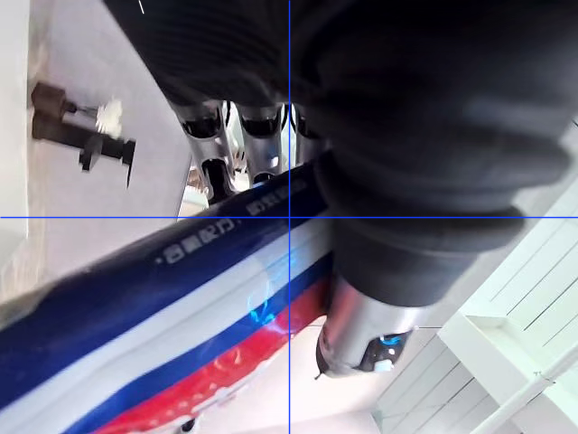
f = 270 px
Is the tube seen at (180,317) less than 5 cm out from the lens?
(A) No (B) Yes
A

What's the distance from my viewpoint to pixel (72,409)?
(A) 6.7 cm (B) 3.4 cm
A

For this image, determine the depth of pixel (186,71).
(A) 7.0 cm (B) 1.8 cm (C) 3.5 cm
A

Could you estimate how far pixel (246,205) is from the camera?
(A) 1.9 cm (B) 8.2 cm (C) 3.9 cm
B

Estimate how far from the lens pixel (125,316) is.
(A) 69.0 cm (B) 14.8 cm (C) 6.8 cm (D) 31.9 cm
C

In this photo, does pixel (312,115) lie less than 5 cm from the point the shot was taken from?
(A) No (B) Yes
A

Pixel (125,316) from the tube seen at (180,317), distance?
1.3 cm

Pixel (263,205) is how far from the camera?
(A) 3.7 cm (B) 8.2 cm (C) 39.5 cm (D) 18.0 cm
B

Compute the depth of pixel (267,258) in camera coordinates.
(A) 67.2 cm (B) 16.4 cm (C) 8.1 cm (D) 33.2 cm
C

